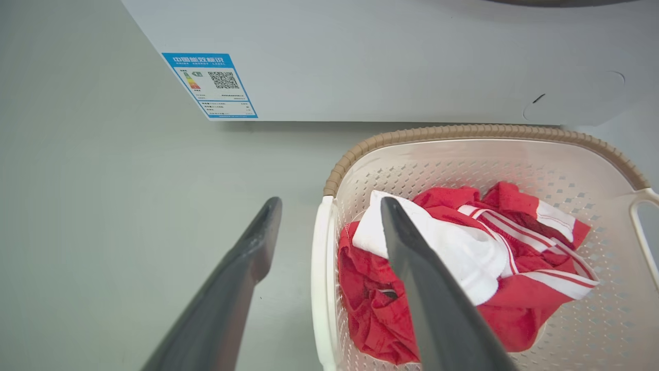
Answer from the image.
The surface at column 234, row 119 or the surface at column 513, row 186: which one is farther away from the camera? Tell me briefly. It's the surface at column 234, row 119.
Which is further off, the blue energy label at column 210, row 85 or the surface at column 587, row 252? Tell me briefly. The blue energy label at column 210, row 85 is the farther one.
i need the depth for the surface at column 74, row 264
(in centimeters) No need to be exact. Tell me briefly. Approximately 32 centimeters.
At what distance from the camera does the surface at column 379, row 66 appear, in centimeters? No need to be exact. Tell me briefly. 26 centimeters.
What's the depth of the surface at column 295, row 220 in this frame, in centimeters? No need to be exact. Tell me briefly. Roughly 35 centimeters from the viewpoint.
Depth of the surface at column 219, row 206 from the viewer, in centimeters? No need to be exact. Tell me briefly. 36 centimeters from the camera.
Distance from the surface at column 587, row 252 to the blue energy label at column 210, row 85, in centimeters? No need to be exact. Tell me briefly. The distance is about 45 centimeters.
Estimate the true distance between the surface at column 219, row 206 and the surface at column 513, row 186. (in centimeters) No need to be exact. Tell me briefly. About 37 centimeters apart.
